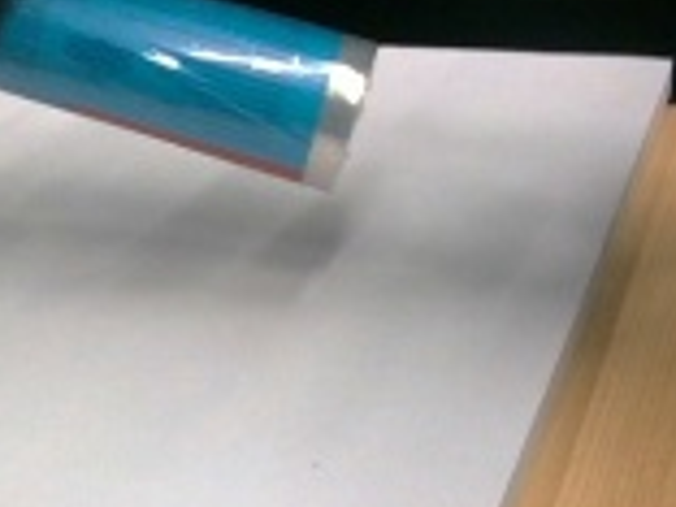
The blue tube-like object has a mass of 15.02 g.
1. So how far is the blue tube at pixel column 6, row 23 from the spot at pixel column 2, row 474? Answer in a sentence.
Taking depth into account, the blue tube at pixel column 6, row 23 and the spot at pixel column 2, row 474 are 16.3 cm apart.
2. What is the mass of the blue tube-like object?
The blue tube-like object has a mass of 15.02 g.
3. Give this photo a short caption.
Shiny blue tube above a white surface
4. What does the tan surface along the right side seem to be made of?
It seems to be made of wood, or something with a wood-like grain.
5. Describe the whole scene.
A shiny blue tube-like object with a silvery end comes in from the upper left, over a plain white surface with soft shadows on it. A tan, wood-like surface runs along the right side, and the area at the top is dark. The picture is somewhat blurry.
